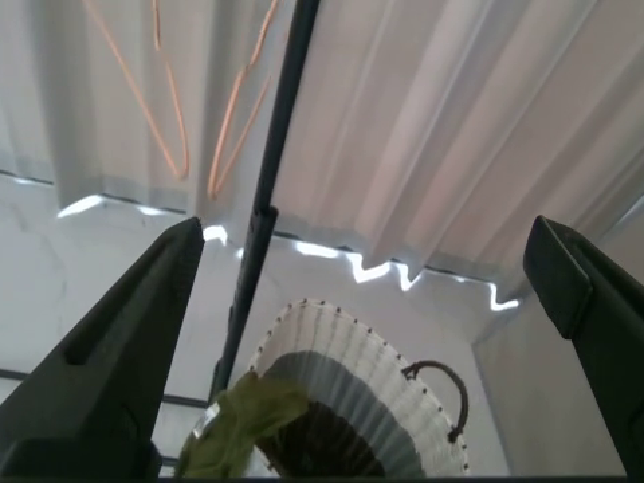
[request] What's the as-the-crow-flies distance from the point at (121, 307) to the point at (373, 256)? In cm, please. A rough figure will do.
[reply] approximately 142cm
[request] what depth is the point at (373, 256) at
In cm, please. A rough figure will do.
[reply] approximately 155cm
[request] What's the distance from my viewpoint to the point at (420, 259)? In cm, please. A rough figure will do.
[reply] approximately 155cm
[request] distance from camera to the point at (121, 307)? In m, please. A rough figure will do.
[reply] approximately 0.16m
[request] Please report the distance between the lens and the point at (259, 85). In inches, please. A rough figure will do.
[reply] approximately 45in
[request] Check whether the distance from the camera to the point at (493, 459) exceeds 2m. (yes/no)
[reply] no
